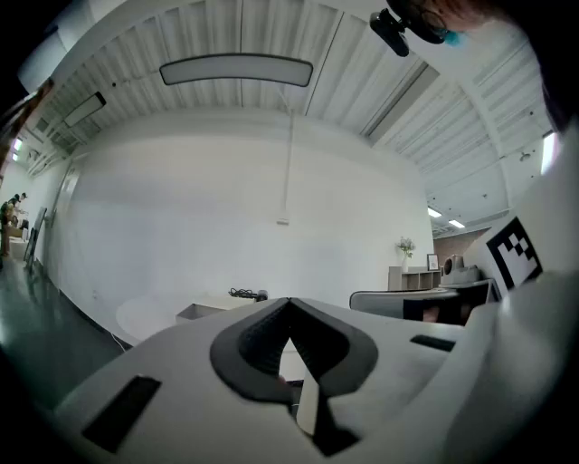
Is it point (186, 149) or point (173, 271) that's farther from the camera?

point (186, 149)

Is point (332, 216) in excess of 200 cm from the lens? Write 1 for yes and 0 for no.

0

Give me the range from the camera to point (264, 298). In cm, please. Roughly is fine. Digits only.

75

Along the camera's depth axis, how much farther is point (378, 232) than point (310, 249)? In cm, please. Roughly is fine. Digits only.

16

How far into the scene is point (204, 291), counting from the camera? In cm, please. Roughly is fine. Digits only.

79

Quick check: how far is point (378, 232) from point (204, 291)? In cm, please. Roughly is fine. Digits only.

150

